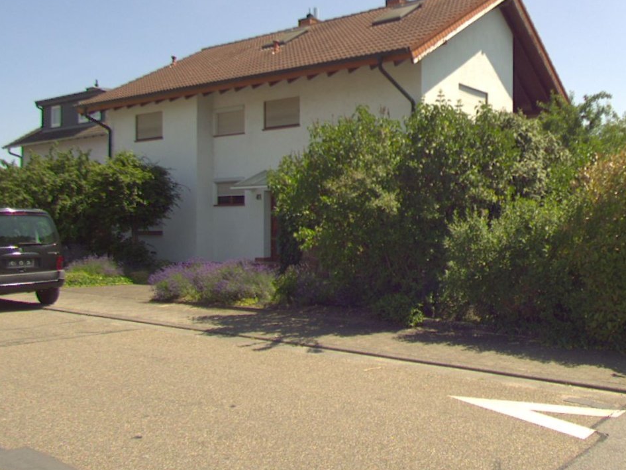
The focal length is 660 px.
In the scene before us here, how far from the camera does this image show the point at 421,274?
11681 mm

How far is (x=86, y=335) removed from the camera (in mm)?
10517

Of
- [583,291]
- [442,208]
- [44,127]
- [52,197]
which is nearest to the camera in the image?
[583,291]

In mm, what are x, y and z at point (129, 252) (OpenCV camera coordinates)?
(-5071, 458, 19745)

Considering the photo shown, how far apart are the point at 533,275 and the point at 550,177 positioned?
460 centimetres

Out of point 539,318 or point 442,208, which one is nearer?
point 539,318

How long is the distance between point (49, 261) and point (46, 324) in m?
1.82

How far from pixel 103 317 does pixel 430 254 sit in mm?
6020

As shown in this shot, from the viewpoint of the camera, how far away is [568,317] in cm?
807

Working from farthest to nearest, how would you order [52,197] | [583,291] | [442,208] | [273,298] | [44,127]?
1. [44,127]
2. [52,197]
3. [273,298]
4. [442,208]
5. [583,291]

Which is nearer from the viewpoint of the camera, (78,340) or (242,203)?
(78,340)

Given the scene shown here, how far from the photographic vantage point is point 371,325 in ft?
32.6

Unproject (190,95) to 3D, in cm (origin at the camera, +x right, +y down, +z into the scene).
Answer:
(-349, -395, 2008)

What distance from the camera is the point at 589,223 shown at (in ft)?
25.3

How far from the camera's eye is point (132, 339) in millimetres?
10064

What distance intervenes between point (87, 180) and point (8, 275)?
26.0ft

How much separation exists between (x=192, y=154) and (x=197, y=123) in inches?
37.2

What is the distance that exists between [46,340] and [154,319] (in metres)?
2.16

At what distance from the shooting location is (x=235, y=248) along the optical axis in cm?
2084

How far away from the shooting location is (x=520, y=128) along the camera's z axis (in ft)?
39.3

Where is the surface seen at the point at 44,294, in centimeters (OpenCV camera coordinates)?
(-491, 107, 1333)

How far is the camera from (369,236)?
10.2 meters

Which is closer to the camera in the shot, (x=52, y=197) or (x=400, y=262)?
(x=400, y=262)
